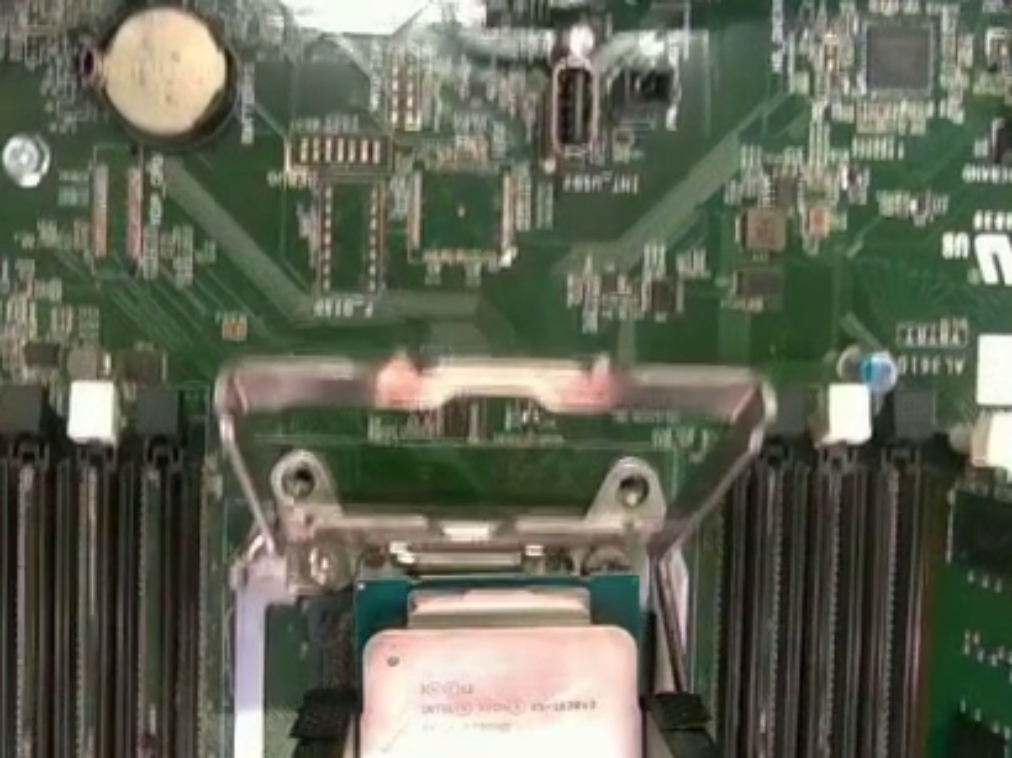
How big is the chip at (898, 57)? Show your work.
Physical size: about 1.1 cm
Edges: (897, 89), (901, 25)
Apparent size = sqrt((901 - 897)^2 + (89 - 25)^2) = 64 px
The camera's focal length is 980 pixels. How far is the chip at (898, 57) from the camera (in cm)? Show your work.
Distance from the camera = focal length * physical size / apparent size = 980 * 1.1 / 64 = 16.8 cm
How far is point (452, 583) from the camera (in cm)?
15.8
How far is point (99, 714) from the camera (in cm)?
16.2
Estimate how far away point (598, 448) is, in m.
0.17
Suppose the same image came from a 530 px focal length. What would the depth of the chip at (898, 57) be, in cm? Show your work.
Distance from the camera = focal length * physical size / apparent size = 530 * 1.1 / 64 = 9.1 cm
